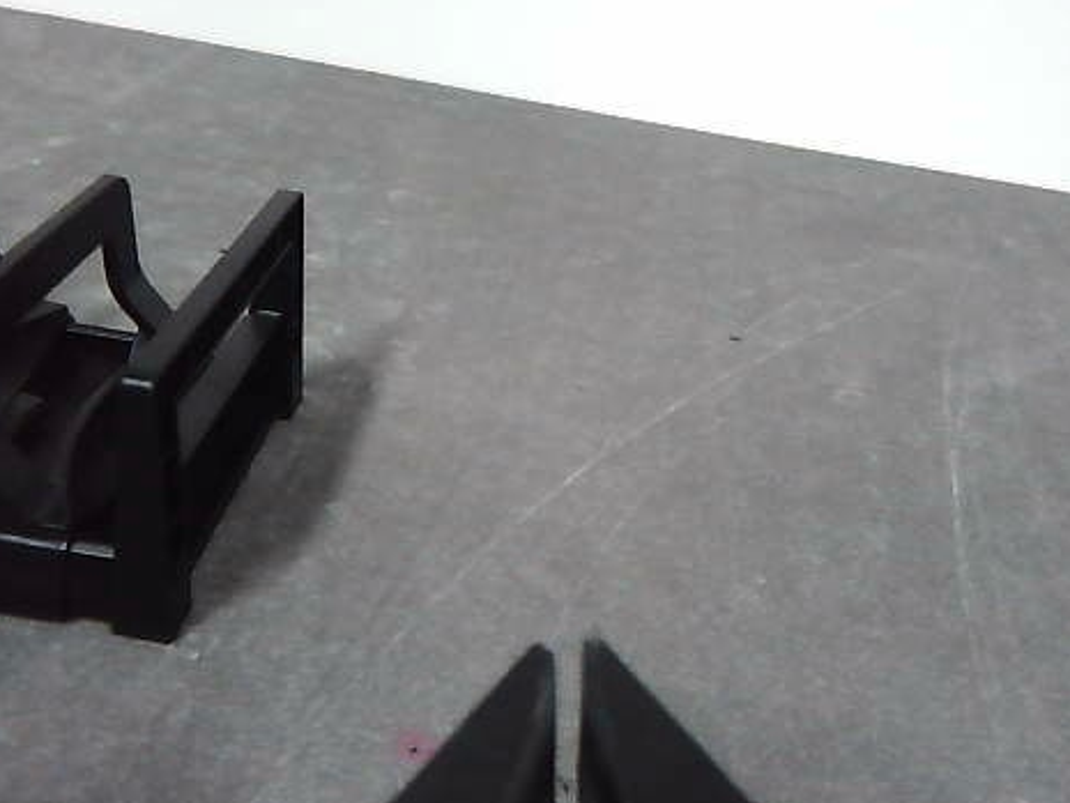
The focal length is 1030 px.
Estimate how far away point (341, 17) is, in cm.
67.9
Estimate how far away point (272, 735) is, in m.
0.250
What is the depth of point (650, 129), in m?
0.690
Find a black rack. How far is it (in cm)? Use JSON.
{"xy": [26, 461], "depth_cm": 26.2}
